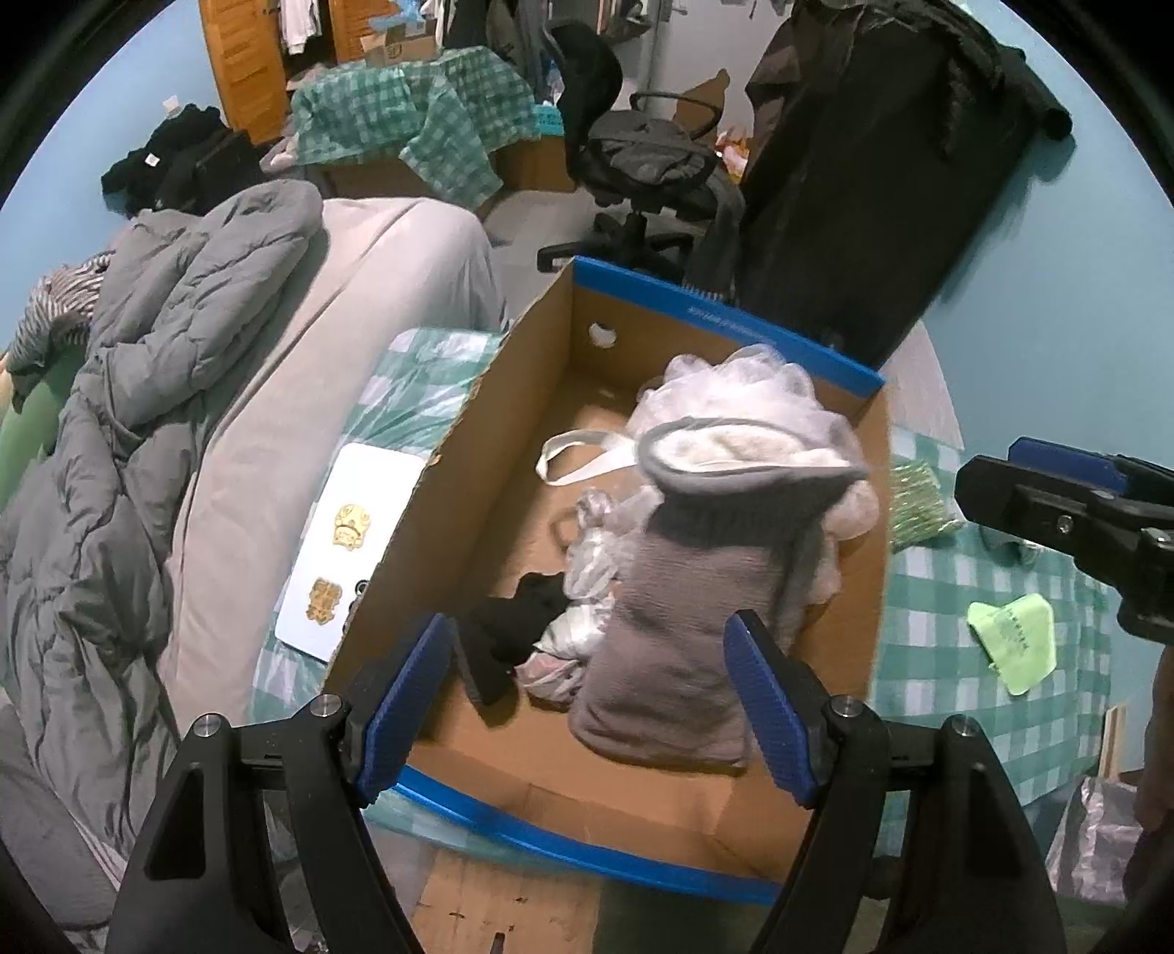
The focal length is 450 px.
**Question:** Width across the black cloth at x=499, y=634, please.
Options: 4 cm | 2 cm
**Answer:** 4 cm

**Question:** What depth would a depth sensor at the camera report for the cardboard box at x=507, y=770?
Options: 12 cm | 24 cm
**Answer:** 24 cm

